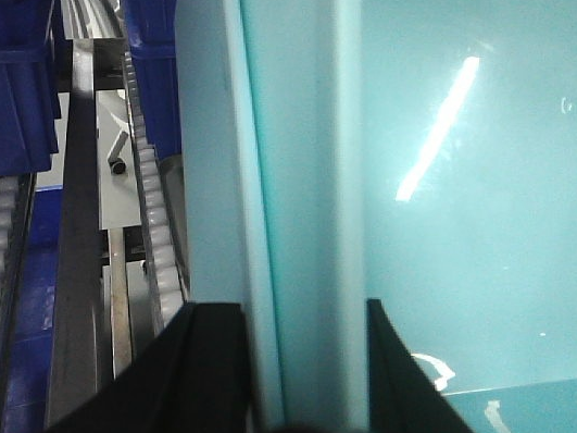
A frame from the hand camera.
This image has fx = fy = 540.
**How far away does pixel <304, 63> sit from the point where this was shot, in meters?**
The depth of pixel <304, 63> is 0.104 meters.

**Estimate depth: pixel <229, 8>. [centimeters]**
Measured from the camera, pixel <229, 8> is 13.2 centimeters away.

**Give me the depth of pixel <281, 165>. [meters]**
Pixel <281, 165> appears at a camera distance of 0.114 meters.

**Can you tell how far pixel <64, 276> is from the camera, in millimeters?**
Seen from the camera, pixel <64, 276> lies at a depth of 518 millimeters.

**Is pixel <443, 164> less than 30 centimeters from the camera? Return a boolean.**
True

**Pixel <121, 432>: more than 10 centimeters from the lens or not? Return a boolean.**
False

